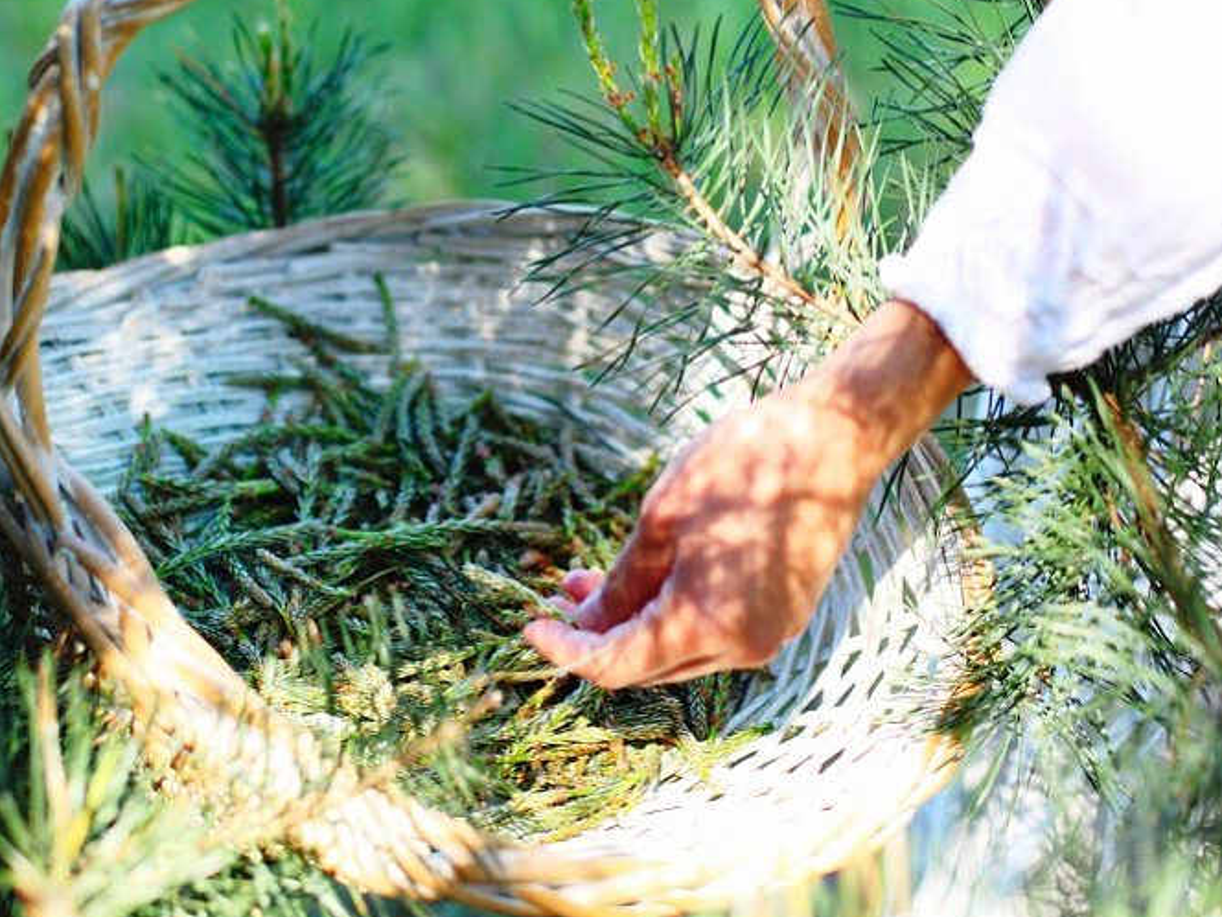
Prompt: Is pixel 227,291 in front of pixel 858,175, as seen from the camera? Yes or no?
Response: No

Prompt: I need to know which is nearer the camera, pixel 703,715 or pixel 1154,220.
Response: Pixel 1154,220

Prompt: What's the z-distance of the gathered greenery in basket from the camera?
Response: 1.29 m

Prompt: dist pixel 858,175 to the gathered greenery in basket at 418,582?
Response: 0.28 m

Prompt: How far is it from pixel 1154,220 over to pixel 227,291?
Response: 0.60 m

